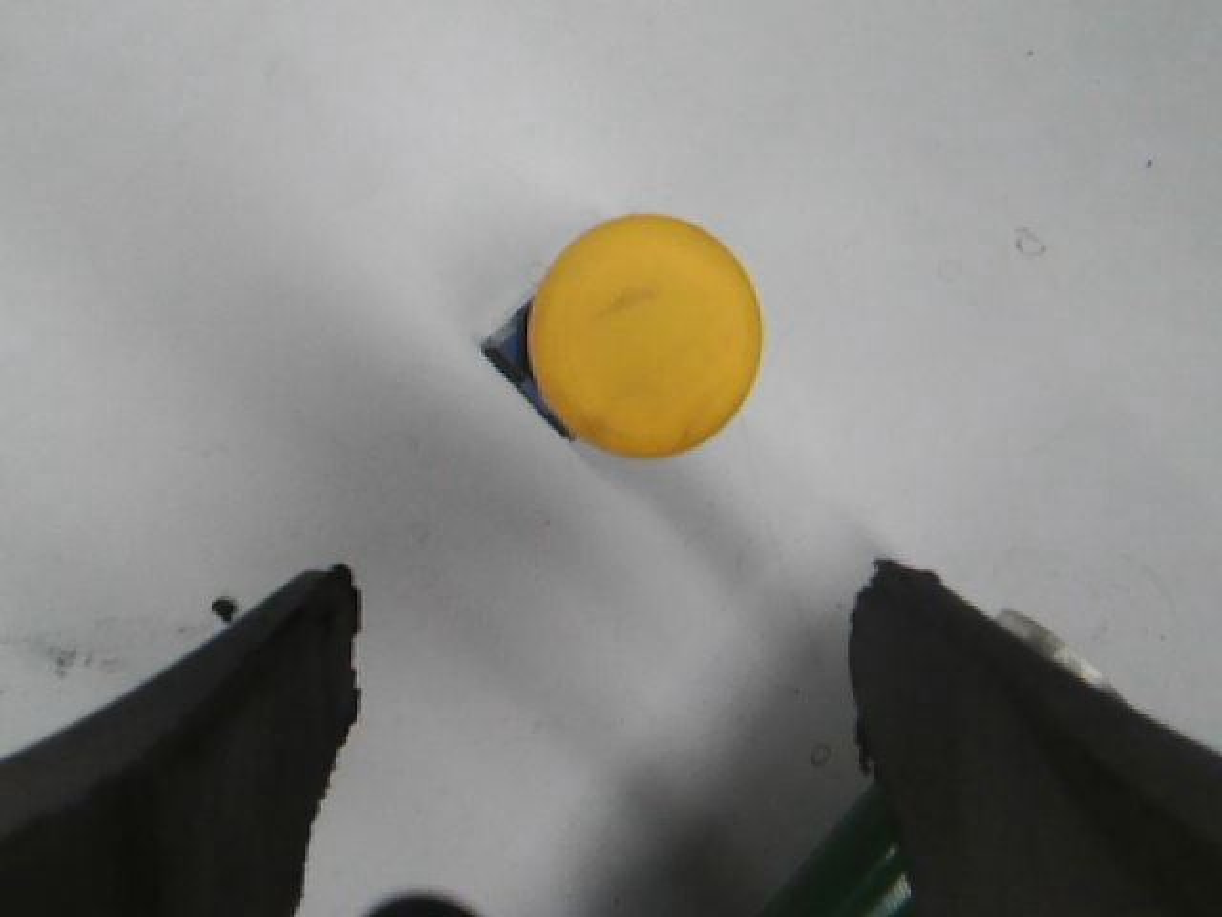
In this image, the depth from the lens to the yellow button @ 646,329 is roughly 14.8 centimeters.
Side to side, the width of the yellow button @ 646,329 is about 3.8 centimeters.
